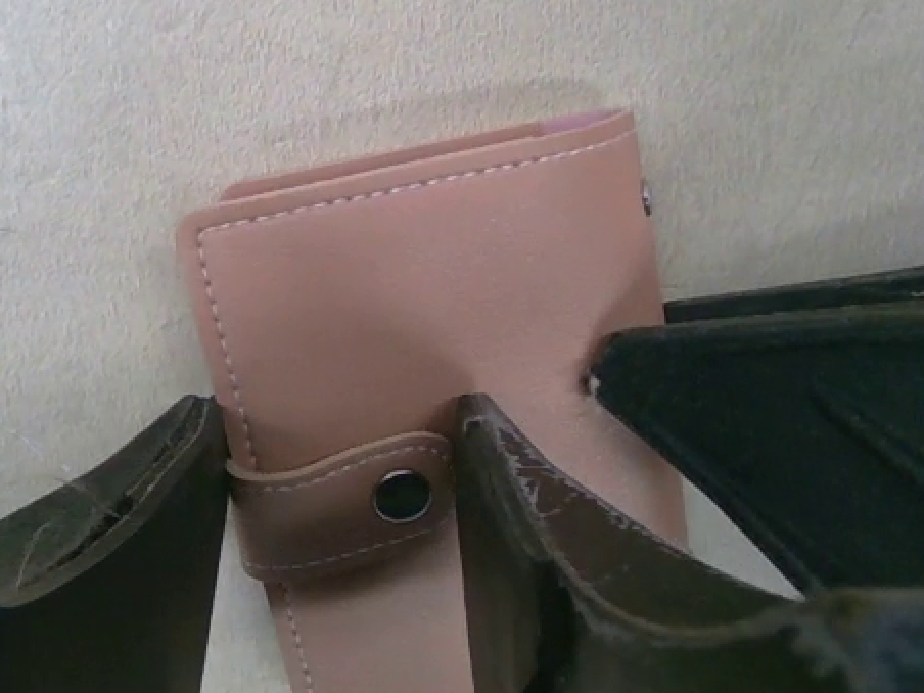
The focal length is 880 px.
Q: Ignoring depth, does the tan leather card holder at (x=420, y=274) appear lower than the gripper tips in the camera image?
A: no
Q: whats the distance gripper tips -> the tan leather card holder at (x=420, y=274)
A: 28 millimeters
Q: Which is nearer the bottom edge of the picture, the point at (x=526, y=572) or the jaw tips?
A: the point at (x=526, y=572)
